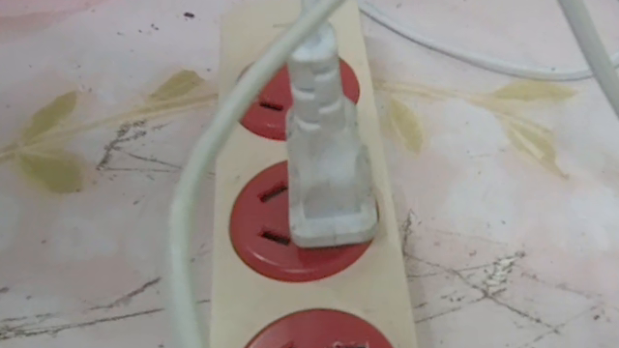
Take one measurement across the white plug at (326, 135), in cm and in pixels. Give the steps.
Physical span ≈ 1.6 cm
Opposite edges: (286, 138), (359, 134)
Span in the image = √((359 - 286)² + (138 - 134)²) = 73 px
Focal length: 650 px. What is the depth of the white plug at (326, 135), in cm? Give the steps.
Depth = focal length · physical span / span in the image = 650 · 1.6 / 73 = 14.2 cm
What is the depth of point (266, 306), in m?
0.147
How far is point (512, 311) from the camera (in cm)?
17.8
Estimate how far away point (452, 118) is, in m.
0.224
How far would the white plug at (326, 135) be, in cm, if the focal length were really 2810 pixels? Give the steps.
Depth = focal length · physical span / span in the image = 2810 · 1.6 / 73 = 61.6 cm
